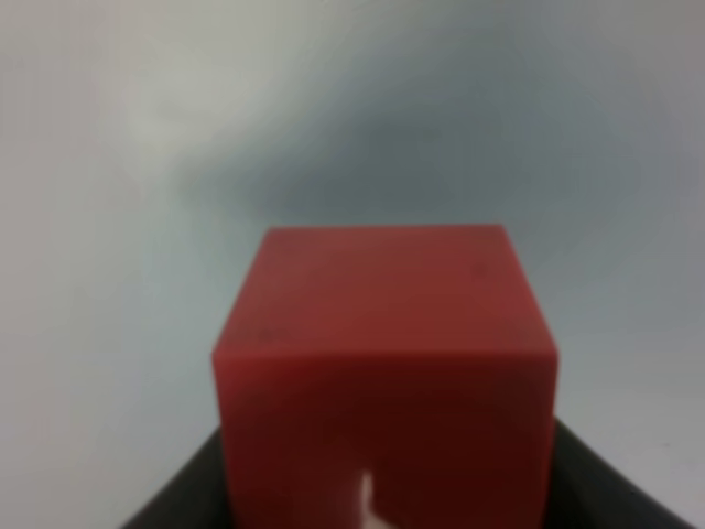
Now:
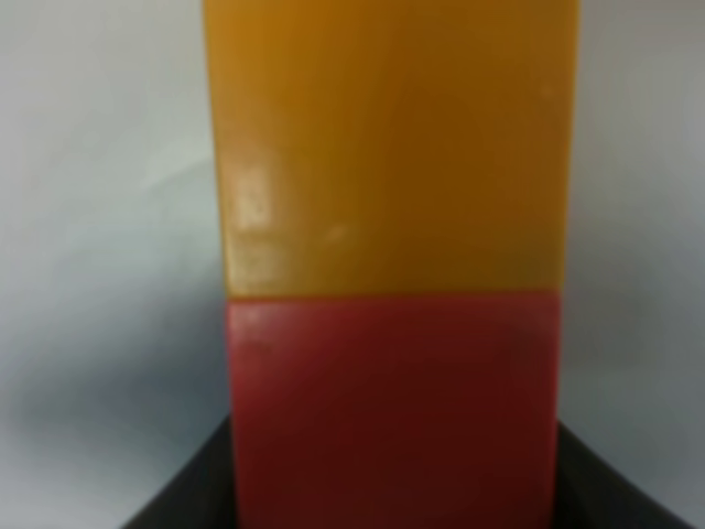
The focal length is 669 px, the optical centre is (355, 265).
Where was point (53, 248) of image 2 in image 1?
out of view
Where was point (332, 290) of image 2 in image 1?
out of view
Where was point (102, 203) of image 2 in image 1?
out of view
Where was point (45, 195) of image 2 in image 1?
out of view
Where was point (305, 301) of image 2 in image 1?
out of view
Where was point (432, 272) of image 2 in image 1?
out of view
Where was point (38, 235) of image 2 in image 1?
out of view
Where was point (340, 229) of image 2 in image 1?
out of view
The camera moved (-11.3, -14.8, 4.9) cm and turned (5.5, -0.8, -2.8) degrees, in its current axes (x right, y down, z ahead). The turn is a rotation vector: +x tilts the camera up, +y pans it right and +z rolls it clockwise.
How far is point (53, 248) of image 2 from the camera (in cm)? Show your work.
Same point in image 1: out of view, so can't triangulate
Depth ~ 11.4 cm
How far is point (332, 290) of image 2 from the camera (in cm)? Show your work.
Same point in image 1: out of view, so can't triangulate
Depth ~ 8.1 cm
